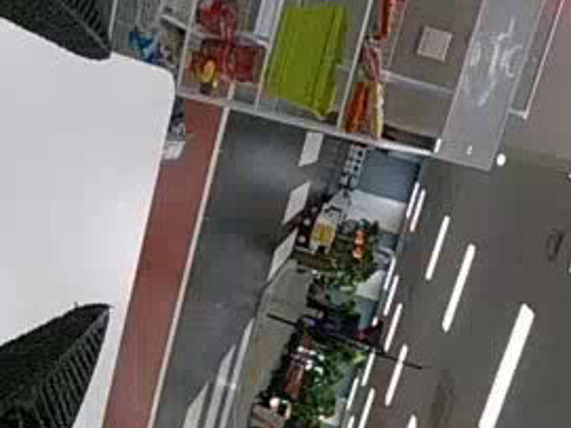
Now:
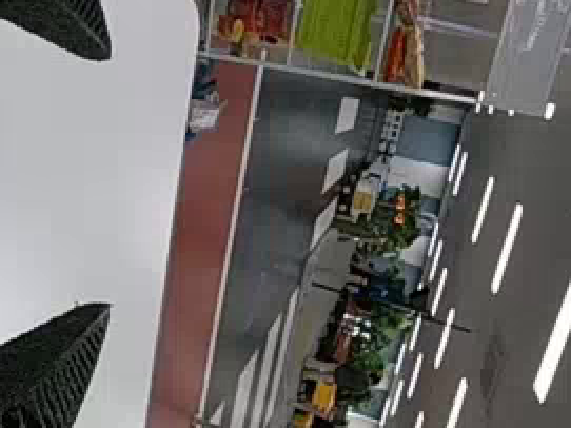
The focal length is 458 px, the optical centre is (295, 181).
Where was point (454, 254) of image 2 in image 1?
[408, 290]
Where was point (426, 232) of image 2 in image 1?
[383, 267]
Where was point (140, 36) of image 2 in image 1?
[121, 107]
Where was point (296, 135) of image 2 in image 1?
[259, 167]
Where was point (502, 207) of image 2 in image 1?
[455, 247]
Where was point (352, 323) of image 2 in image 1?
[306, 357]
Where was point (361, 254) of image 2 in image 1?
[318, 285]
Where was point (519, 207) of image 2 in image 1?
[471, 248]
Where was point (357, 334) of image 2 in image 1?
[310, 367]
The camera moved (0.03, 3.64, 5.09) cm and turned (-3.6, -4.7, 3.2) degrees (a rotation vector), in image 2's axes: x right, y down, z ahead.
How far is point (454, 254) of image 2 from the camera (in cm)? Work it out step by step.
Match in image 1: (408, 290)
Lens distortion: small
Without the rotation = (408, 290) rotated by (3.6, 4.7, -3.2) degrees = (452, 255)
Shift in x = 452 - 454 = -2 px, too small to triangulate
Estimated depth ~ 1008.2 cm
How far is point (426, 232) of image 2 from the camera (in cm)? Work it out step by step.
Match in image 1: (383, 267)
Lens distortion: small
Without the rotation = (383, 267) rotated by (3.6, 4.7, -3.2) degrees = (426, 233)
Shift in y = 233 - 232 = 1 px, too small to triangulate
Estimated depth ~ 1224.5 cm
